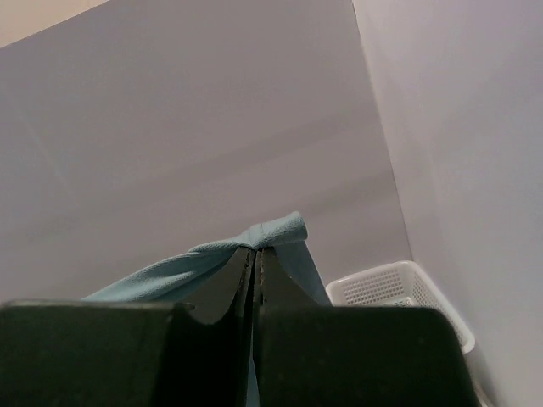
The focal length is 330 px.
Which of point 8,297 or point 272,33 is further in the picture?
point 8,297

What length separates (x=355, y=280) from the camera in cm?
95.2

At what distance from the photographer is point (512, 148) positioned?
379 mm

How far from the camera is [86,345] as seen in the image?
3.1 centimetres

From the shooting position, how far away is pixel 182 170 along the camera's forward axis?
845 mm

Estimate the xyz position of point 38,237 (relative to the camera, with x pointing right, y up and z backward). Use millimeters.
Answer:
(-643, -81, -906)

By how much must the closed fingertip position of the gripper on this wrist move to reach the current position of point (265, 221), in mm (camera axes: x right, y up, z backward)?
(-12, -19, -750)

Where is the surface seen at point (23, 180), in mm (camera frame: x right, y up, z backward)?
(-641, 73, -847)

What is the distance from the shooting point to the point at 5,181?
0.848 metres

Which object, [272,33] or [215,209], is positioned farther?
[215,209]

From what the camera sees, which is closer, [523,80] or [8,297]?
[523,80]

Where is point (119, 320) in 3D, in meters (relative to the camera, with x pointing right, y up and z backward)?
(-0.015, -0.011, -0.033)

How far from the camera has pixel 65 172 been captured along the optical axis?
841 millimetres

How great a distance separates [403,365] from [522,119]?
0.424 meters

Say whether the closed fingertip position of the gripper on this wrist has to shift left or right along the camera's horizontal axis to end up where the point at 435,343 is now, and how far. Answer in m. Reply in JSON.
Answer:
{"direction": "right", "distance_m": 0.022}

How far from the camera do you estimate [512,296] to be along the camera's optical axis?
1.547 ft

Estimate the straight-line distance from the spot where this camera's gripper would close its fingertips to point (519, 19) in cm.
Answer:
35.5

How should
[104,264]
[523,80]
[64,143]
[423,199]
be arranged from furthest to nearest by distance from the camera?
1. [104,264]
2. [64,143]
3. [423,199]
4. [523,80]

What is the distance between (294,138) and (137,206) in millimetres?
449

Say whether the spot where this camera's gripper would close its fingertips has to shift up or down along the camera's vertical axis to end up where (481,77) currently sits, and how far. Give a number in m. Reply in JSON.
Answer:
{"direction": "up", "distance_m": 0.173}

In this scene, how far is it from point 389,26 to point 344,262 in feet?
1.964

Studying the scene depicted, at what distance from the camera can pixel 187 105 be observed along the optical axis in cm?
78.7

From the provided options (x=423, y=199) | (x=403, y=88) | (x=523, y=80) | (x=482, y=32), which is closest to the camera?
(x=523, y=80)

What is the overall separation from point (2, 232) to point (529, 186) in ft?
3.802

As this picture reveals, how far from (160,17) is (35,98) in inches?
14.15

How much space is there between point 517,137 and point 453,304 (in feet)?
1.585

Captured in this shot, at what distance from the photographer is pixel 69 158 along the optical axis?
82.8 cm
